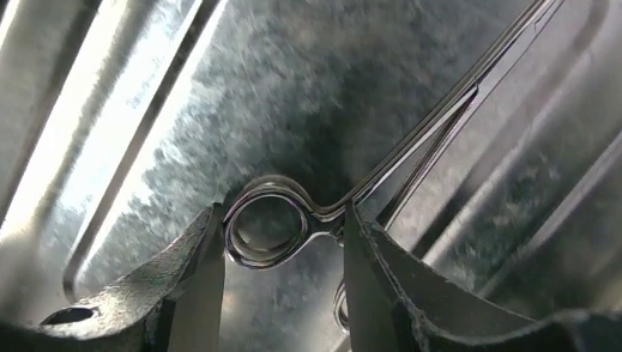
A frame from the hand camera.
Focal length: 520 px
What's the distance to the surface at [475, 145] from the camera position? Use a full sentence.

The camera is separated from the surface at [475, 145] by 15.2 cm.

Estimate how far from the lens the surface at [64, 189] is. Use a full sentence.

Along the camera's viewing axis, the surface at [64, 189] is 15.9 cm out.

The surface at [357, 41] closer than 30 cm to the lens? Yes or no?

yes

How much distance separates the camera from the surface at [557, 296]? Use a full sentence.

In camera coordinates, the surface at [557, 296] has a depth of 16.9 cm.

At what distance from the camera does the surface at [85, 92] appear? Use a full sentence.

In this image, the depth of the surface at [85, 92] is roughly 14.9 cm.

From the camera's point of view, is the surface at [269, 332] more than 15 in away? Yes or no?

no

